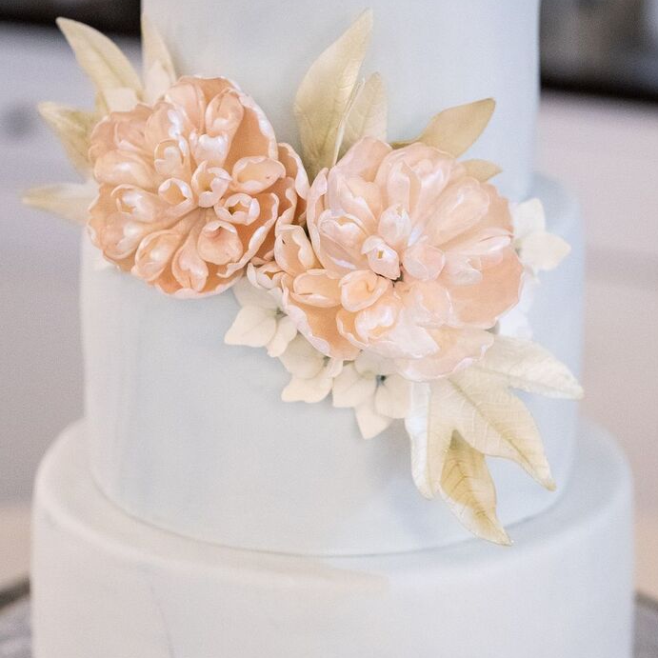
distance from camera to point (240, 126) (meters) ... 0.89
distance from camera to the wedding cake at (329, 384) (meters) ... 0.91
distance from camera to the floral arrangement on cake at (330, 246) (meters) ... 0.88
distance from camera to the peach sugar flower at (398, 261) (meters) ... 0.87
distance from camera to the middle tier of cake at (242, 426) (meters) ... 0.93
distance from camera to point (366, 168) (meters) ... 0.88
